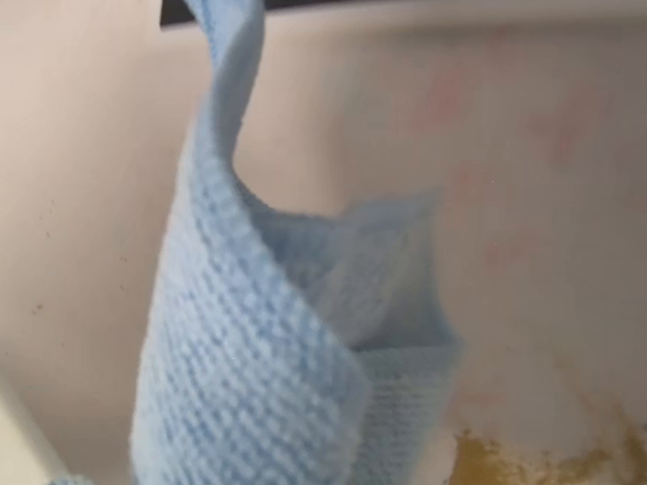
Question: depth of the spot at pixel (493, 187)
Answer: approximately 160 millimeters

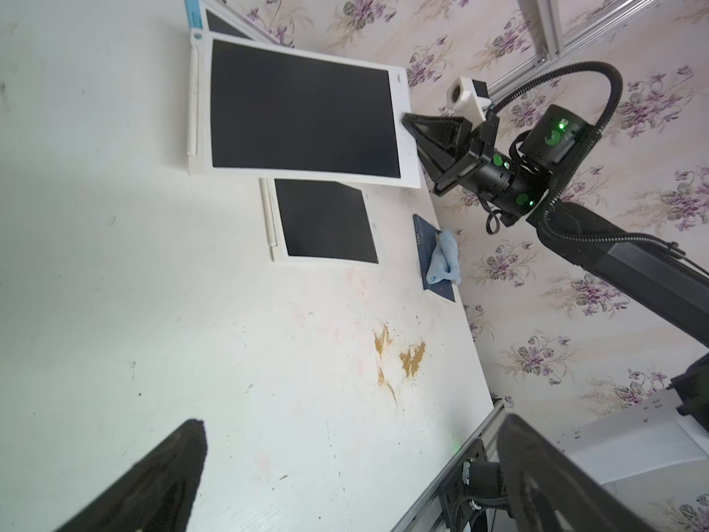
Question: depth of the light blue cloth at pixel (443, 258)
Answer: approximately 666 millimeters

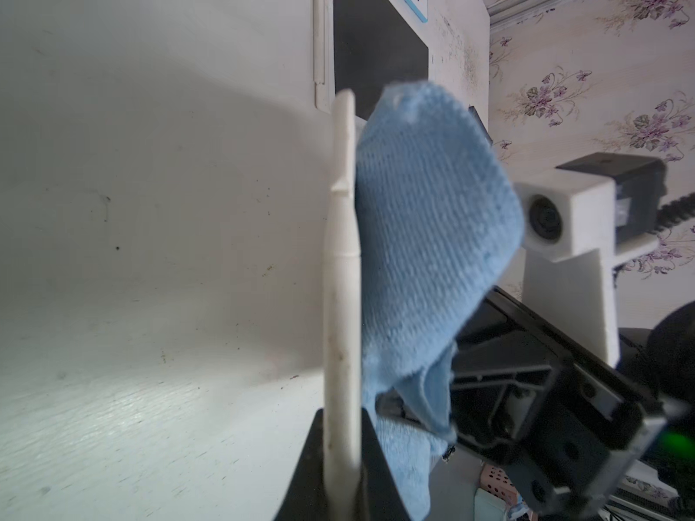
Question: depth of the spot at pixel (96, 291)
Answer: approximately 137 millimeters

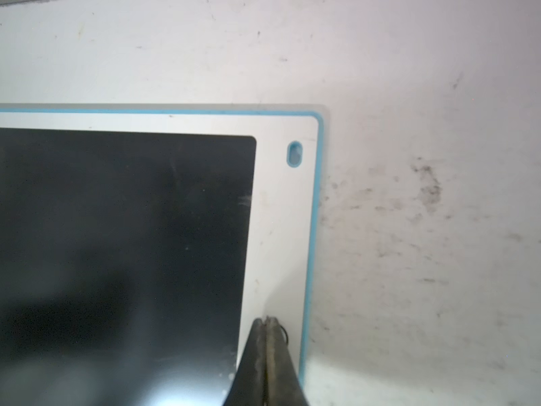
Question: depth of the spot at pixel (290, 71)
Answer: approximately 106 millimeters

